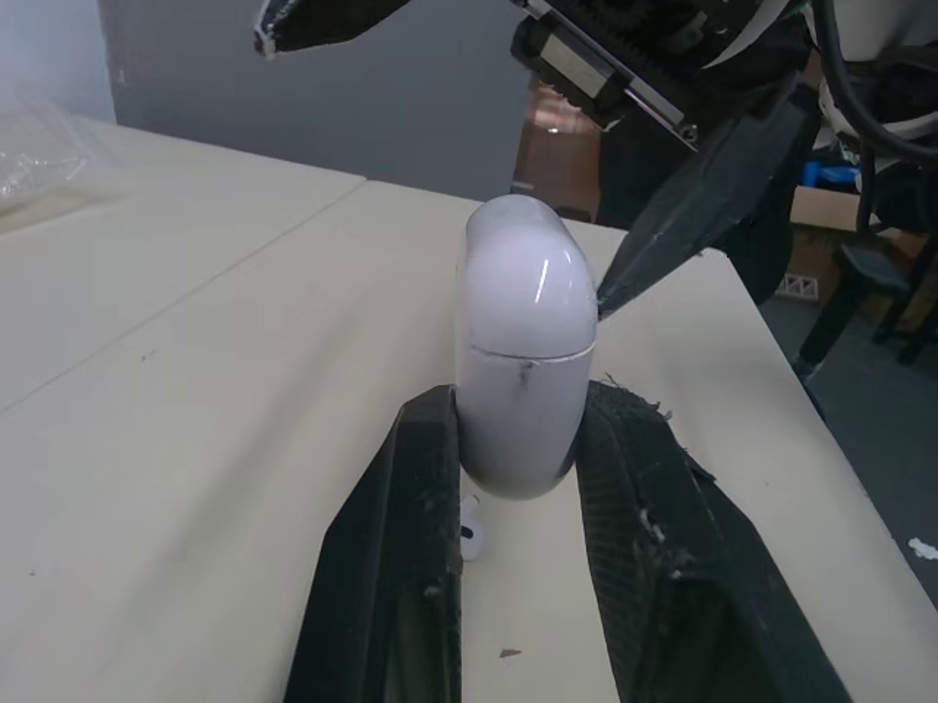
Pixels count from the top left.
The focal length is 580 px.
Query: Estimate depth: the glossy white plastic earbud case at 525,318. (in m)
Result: 0.073 m
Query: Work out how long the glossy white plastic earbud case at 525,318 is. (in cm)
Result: 4.5 cm
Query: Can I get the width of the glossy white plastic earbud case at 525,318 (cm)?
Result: 1.8 cm
